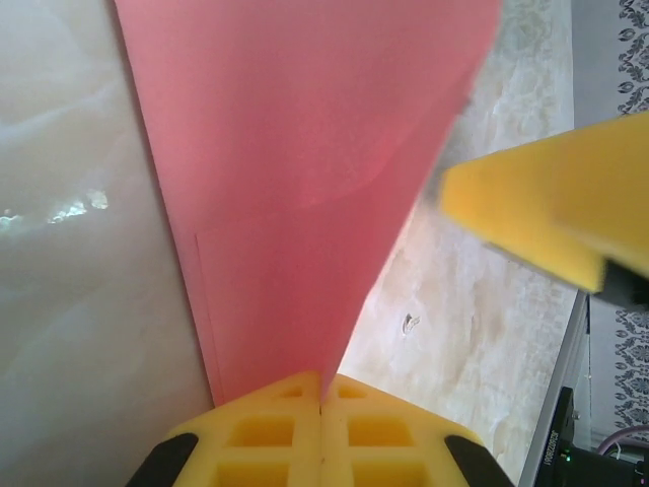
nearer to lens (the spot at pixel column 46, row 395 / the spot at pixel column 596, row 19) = The spot at pixel column 46, row 395.
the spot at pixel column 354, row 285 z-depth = 5.0 in.
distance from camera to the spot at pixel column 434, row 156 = 6.7 in.
